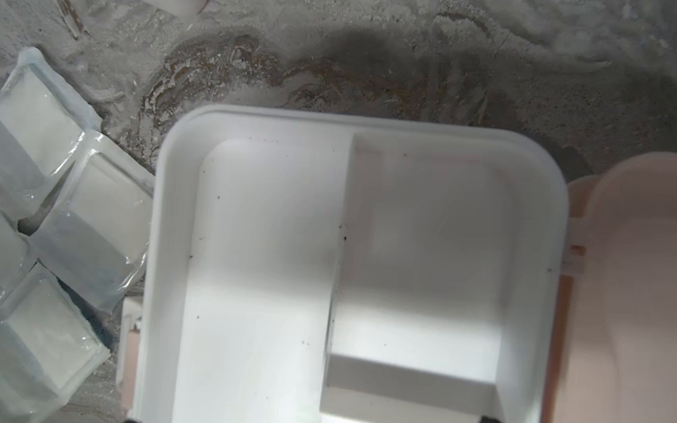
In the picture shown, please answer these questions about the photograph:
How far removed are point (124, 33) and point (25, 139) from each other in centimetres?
11.8

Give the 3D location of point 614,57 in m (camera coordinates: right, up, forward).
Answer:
(0.187, 0.096, 0.265)

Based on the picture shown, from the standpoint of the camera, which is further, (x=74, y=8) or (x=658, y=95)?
(x=74, y=8)

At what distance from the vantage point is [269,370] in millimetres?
205

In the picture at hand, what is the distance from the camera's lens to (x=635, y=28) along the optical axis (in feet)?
0.870

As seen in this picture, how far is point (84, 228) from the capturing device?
27.5cm

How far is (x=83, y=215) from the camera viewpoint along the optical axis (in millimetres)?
276

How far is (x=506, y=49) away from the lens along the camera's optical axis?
0.270 meters

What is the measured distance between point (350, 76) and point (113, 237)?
0.220m

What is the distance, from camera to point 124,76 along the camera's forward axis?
0.940ft

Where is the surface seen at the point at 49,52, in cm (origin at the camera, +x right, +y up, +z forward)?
(-24.3, 12.4, 29.3)

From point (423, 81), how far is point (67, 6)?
298mm

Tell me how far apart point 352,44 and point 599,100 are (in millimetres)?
175

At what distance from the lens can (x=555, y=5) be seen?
0.270 meters

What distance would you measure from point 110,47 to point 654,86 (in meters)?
0.403

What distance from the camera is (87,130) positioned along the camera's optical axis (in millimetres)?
283

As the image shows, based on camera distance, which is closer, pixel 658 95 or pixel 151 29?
pixel 658 95

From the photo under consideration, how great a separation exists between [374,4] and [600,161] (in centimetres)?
19.0

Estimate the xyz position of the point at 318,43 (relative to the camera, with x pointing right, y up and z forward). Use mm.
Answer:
(-16, 117, 279)

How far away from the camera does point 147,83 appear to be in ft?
0.934
